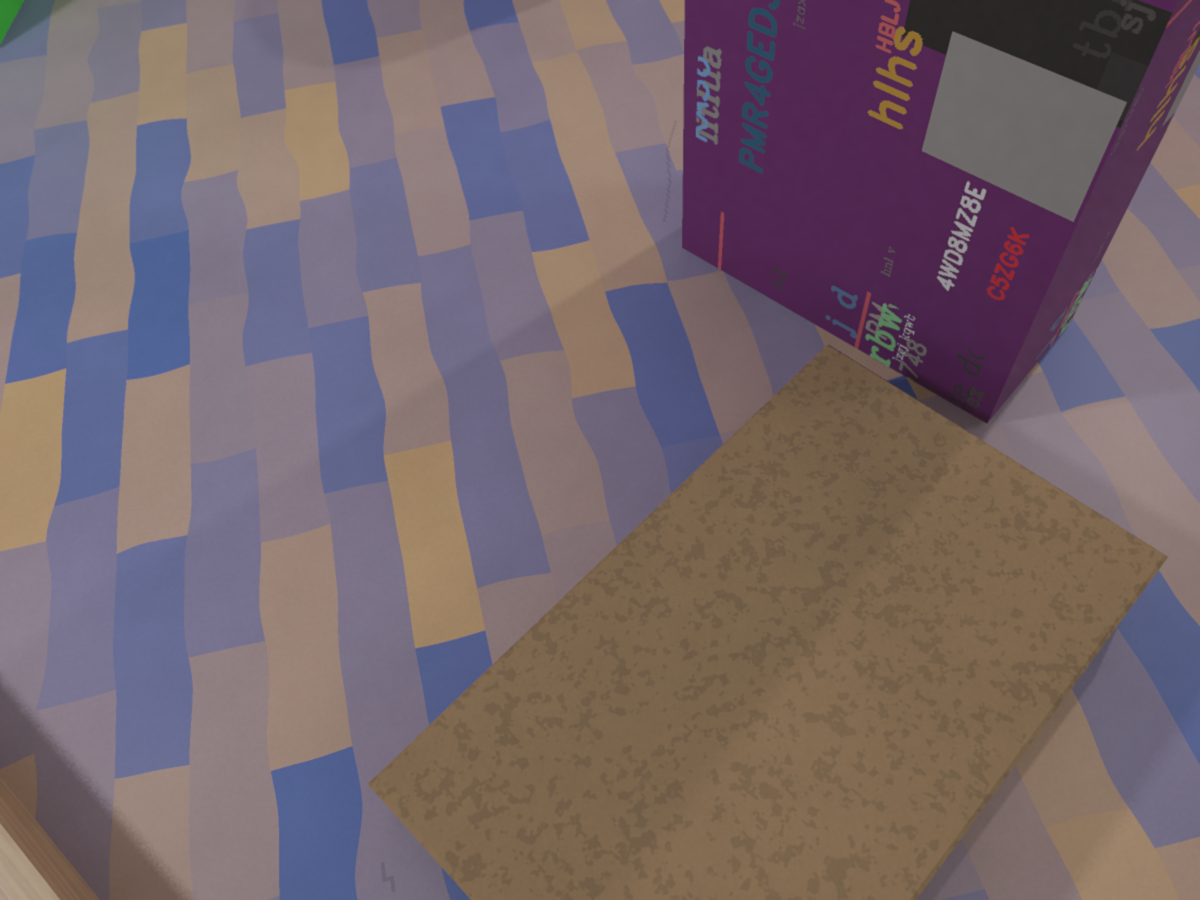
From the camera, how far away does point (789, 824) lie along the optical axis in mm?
173

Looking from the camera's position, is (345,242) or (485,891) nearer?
(485,891)

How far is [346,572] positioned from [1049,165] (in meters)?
0.167

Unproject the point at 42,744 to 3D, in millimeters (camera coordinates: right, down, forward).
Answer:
(-117, 62, 210)

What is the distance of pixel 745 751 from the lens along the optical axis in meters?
0.180

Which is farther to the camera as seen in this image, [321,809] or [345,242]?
[345,242]

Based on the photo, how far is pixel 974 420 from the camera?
24.1 centimetres

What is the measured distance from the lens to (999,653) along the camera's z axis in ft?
0.614

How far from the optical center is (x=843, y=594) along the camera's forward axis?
196 millimetres

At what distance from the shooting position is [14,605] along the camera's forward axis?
0.751ft

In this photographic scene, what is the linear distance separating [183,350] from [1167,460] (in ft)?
0.810

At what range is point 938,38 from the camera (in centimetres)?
18.0

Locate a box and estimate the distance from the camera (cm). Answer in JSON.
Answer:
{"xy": [780, 669], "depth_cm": 18.8}

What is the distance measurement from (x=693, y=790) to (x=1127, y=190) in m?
0.151

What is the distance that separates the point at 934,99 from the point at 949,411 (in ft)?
0.266

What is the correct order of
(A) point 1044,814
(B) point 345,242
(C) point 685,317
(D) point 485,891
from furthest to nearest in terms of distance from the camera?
(B) point 345,242 → (C) point 685,317 → (A) point 1044,814 → (D) point 485,891

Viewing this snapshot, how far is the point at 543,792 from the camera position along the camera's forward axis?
17.8 centimetres

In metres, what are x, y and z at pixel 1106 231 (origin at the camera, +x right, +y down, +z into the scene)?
(0.110, -0.047, 0.218)
